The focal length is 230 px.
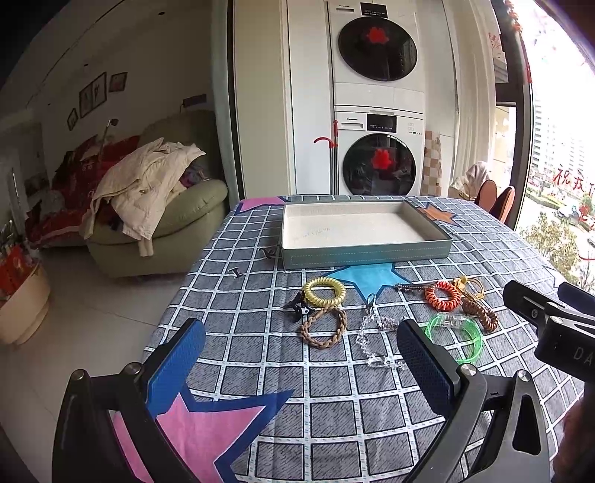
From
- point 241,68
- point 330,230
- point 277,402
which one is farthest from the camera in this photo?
point 241,68

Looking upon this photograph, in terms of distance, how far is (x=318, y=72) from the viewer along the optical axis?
1093 mm

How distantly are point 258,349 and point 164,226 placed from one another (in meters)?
0.976

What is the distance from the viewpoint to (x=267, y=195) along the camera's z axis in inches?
49.38

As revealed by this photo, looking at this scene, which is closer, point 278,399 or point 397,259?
point 278,399

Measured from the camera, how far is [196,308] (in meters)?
0.283

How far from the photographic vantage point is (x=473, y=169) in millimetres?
929

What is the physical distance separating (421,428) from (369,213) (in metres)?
0.464

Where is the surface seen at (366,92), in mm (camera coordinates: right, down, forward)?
(407, -987, 1104)

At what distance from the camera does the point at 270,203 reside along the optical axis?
2.031 ft

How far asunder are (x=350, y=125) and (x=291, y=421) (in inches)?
57.55

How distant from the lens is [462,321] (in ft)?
0.703

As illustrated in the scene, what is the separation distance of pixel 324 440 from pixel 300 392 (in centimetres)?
5.2

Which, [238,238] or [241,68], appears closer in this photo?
[238,238]

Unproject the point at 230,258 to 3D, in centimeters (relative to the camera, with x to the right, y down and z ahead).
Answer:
(-12.1, 0.7, 39.1)

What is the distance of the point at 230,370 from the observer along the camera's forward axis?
204 mm

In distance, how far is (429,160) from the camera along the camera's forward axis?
1.324m

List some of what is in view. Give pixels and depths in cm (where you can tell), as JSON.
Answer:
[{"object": "yellow coil band", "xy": [324, 292]}, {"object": "tray", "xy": [366, 253], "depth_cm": 33.6}, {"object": "green bangle", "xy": [456, 336]}, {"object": "orange coil band", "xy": [443, 295]}, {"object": "checked tablecloth", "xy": [260, 372], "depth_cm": 20.2}, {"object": "clear bead chain", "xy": [376, 334]}]
